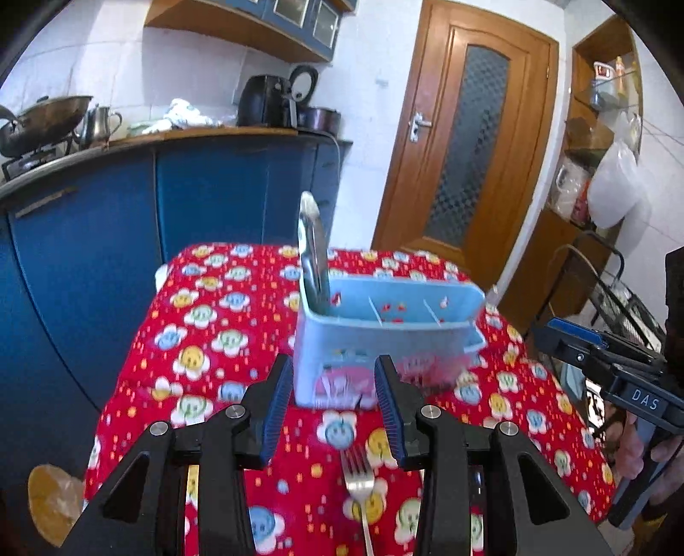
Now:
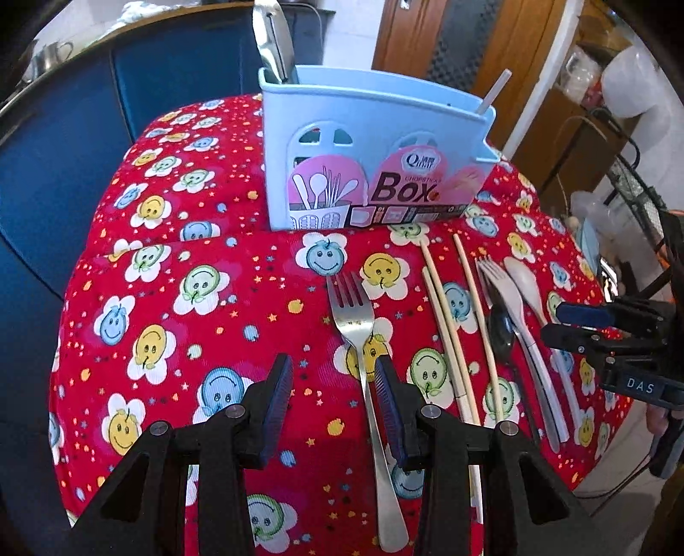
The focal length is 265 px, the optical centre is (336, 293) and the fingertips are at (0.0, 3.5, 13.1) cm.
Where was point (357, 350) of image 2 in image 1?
[360, 503]
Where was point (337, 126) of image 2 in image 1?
[358, 348]
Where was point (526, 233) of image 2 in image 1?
[507, 390]
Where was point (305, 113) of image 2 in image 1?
[336, 340]
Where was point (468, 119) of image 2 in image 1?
[459, 330]
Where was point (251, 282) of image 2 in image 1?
[283, 450]
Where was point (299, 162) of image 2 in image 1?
[327, 369]
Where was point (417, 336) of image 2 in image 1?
[406, 491]
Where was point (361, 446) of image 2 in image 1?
out of view
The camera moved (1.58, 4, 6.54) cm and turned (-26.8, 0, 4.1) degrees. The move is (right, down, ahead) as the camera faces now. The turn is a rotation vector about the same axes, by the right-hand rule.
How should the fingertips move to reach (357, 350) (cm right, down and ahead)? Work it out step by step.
Same point in image 1: (360, 503)
Lens distortion: too large to triangulate
Depth ≈ 14.4 cm
Right of the camera = (x - centre x) × depth / focal length = (357 - 336) × 14.4 / 265 = 1.1 cm
Down from the camera = (y - centre y) × depth / focal length = (350 - 293) × 14.4 / 265 = 3.1 cm
From the fingertips = (right, down, depth) - fingertips = (1.1, 3.1, 14.4) - (0.0, 3.5, 13.1) = (1.1, -0.4, 1.3) cm
Would closing now pinch that exact spot? maybe
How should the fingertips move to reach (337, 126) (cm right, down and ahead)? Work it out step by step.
Same point in image 1: (358, 348)
Lens distortion: too large to triangulate
Depth ≈ 12.5 cm
Right of the camera ≈ 0.1 cm
Down from the camera ≈ -9.2 cm
From the fingertips = (right, down, depth) - fingertips = (0.1, -9.2, 12.5) - (0.0, 3.5, 13.1) = (0.1, -12.7, -0.6) cm
Would closing now pinch that exact spot? no
